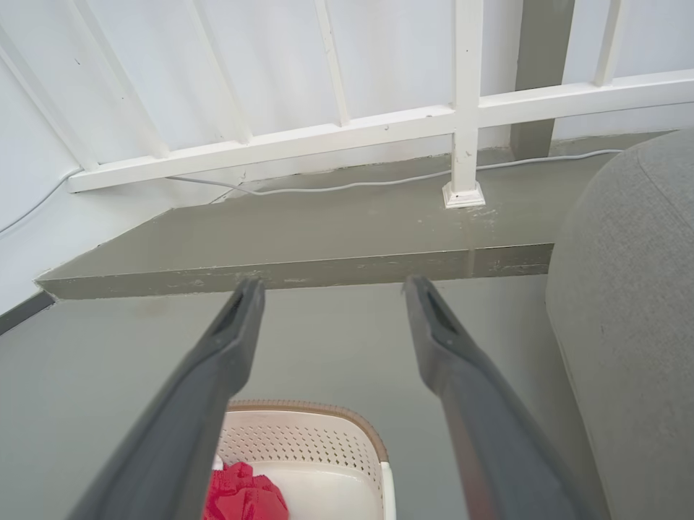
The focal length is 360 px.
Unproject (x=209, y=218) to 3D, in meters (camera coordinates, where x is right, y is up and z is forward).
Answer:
(-0.338, 0.102, 0.850)

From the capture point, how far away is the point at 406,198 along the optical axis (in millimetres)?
750

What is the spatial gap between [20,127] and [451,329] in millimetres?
936

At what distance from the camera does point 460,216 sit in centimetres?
67.5

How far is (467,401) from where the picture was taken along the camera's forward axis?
0.07 metres

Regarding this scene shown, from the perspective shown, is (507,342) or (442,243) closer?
(507,342)

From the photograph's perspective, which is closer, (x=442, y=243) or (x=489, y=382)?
(x=489, y=382)

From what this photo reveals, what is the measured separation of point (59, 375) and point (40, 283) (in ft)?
0.91

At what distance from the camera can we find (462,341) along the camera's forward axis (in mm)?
85

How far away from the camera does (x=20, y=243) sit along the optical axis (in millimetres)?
750

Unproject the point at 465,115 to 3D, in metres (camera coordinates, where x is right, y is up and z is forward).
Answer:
(0.192, 0.235, 0.590)

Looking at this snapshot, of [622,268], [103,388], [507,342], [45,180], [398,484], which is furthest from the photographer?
[45,180]

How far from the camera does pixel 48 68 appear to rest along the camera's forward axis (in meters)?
0.64

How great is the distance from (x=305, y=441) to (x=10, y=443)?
1.913ft

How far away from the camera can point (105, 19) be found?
0.72 metres

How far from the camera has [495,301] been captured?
61.0cm

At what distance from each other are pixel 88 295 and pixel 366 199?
2.339 ft

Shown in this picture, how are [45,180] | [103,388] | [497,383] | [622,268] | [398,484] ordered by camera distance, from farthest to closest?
1. [45,180]
2. [103,388]
3. [398,484]
4. [622,268]
5. [497,383]

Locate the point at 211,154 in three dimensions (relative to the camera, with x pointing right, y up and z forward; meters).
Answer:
(-0.265, 0.207, 0.675)

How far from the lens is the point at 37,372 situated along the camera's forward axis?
68.6 centimetres

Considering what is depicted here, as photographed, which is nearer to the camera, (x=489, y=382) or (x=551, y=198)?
(x=489, y=382)

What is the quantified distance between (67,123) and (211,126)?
0.32 metres

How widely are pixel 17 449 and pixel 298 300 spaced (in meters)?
0.56
